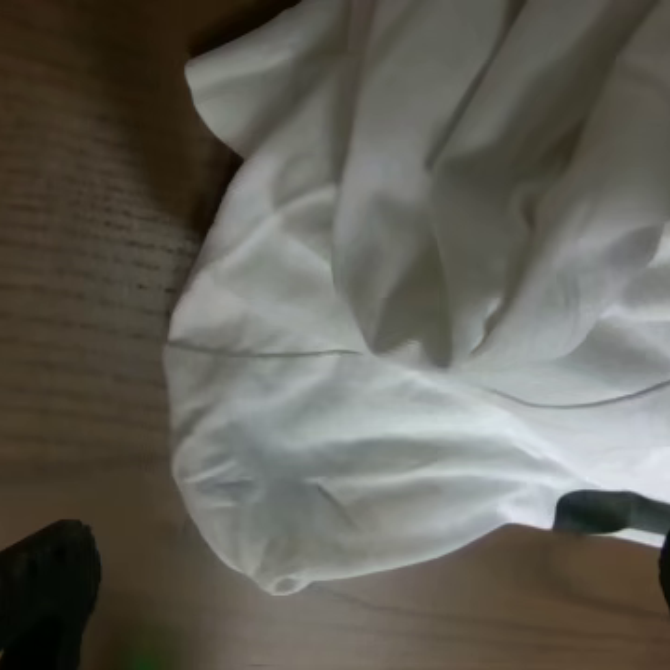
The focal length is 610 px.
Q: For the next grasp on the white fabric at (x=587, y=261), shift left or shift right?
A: right
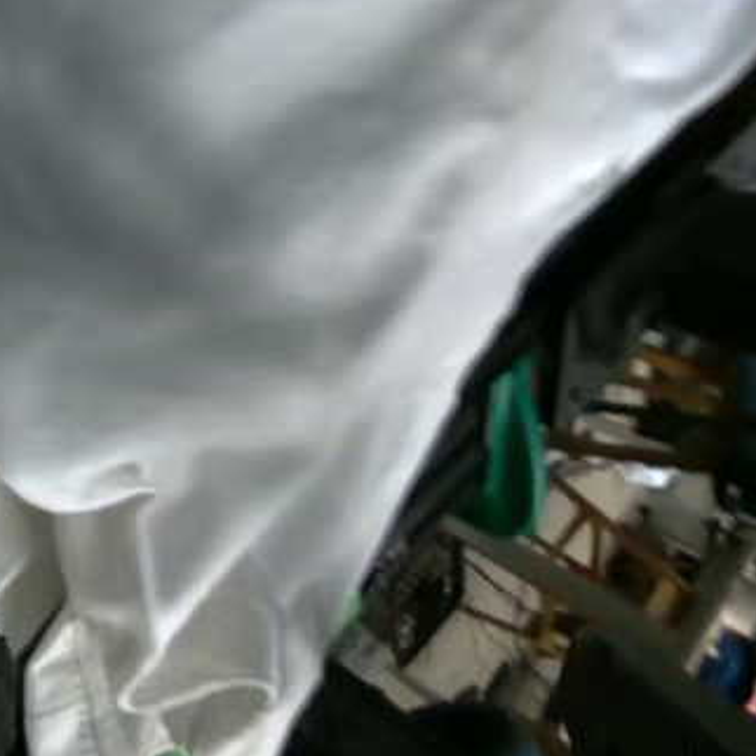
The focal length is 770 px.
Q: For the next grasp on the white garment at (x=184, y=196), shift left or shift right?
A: left
